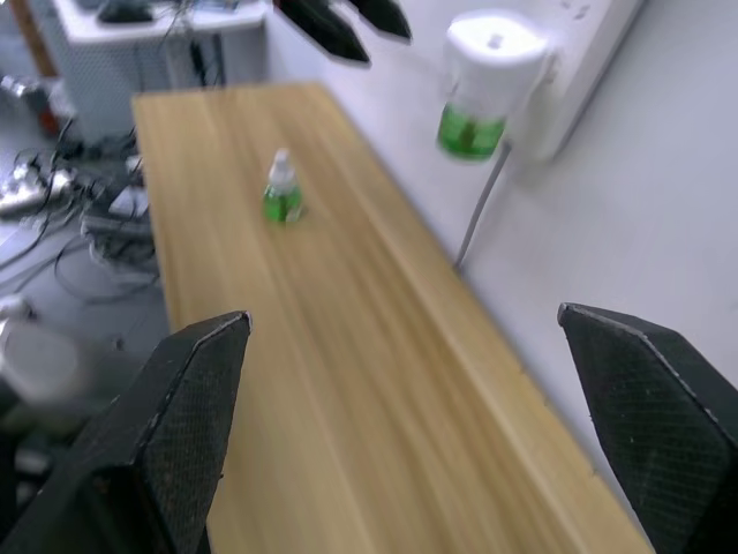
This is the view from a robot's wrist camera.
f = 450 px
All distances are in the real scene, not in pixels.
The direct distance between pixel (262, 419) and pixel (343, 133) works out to 40.1 cm.
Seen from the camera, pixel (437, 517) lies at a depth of 31.2 cm.
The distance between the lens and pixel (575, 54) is 26.2 cm.
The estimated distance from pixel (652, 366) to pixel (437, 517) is 28.6 cm.
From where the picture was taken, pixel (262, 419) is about 34.5 cm away.
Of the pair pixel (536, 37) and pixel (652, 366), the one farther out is pixel (536, 37).
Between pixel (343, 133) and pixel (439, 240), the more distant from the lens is pixel (343, 133).
